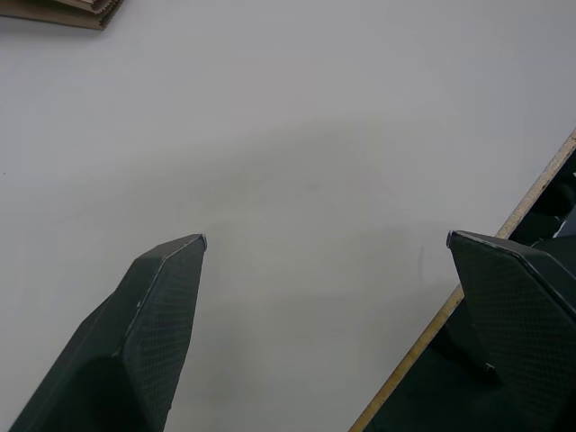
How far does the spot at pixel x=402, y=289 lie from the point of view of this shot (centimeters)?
11.0 centimeters.
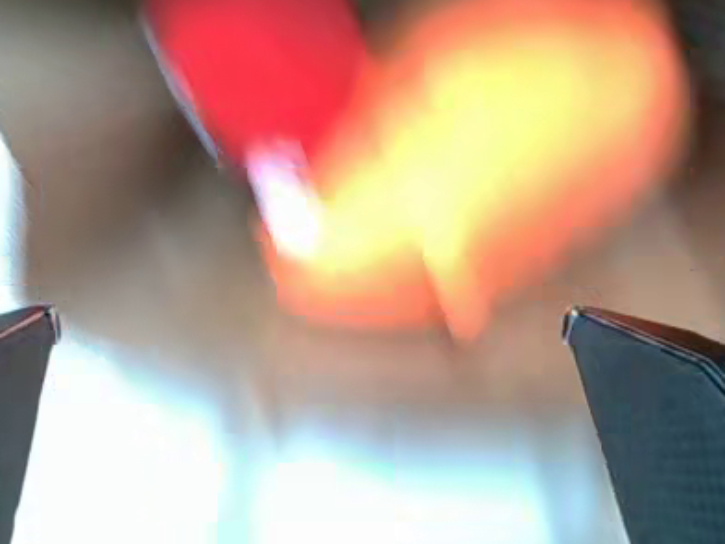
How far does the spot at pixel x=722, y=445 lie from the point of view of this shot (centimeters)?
7.4 centimeters.
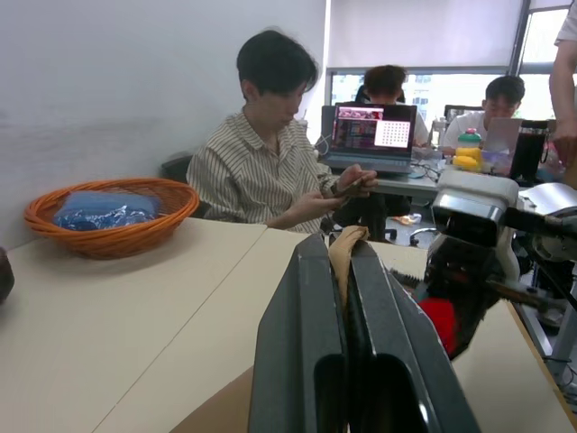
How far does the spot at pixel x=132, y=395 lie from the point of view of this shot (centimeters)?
33.9 centimeters.
